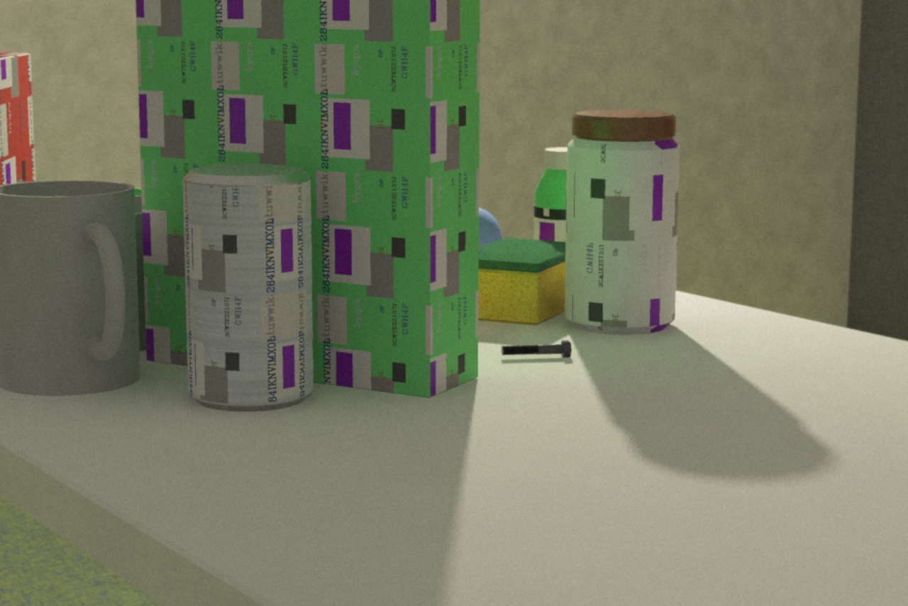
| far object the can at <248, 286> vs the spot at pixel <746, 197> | the spot at pixel <746, 197> |
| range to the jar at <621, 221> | 107.5 cm |
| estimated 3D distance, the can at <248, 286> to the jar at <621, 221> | 28.7 cm |
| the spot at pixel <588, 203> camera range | 108.2 cm |
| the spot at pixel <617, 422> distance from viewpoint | 87.8 cm |
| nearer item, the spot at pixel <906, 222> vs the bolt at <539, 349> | the bolt at <539, 349> |
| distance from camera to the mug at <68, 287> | 92.1 cm |
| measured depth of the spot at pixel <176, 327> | 100.1 cm |
